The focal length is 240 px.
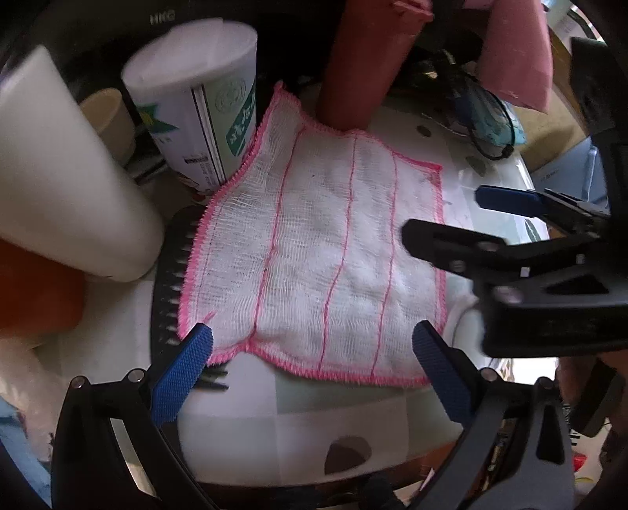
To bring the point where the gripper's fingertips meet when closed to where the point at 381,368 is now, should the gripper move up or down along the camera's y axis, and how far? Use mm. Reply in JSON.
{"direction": "down", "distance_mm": 48}

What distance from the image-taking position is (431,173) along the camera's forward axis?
20.9 centimetres

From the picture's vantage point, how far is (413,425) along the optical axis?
0.479 feet

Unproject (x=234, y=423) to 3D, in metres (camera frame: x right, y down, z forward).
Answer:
(-0.054, 0.117, 0.132)

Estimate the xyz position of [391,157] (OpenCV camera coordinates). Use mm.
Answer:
(76, -93, 207)

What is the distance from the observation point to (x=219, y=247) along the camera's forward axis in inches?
5.78

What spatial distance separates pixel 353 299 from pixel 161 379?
13.3 centimetres

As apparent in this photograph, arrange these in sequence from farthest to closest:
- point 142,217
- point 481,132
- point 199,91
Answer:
point 481,132 → point 142,217 → point 199,91

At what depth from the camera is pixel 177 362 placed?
77 mm

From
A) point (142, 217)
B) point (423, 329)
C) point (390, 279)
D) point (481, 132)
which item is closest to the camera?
point (423, 329)

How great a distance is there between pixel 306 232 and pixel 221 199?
0.07m

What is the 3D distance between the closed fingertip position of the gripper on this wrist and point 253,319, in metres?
0.04

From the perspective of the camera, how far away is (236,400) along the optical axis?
137 mm

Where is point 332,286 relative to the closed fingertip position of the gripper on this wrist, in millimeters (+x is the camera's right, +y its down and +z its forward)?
(15, -13, 37)

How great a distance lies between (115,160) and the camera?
0.290 feet

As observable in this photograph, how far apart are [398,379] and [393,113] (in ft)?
0.87

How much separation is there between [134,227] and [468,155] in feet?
1.11

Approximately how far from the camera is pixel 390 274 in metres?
0.18

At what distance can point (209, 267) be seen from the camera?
0.469ft

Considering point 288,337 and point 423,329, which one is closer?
point 423,329

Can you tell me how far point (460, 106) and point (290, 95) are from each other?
0.18 m

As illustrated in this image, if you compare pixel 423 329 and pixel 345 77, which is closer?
pixel 423 329

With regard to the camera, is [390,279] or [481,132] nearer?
[390,279]

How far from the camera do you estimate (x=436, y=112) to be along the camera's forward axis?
0.24m

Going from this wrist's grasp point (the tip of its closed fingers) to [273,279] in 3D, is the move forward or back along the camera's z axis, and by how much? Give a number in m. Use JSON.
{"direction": "forward", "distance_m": 0.031}

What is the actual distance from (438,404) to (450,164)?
0.787 ft

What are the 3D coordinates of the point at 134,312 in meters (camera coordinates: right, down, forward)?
(-0.132, 0.042, 0.140)
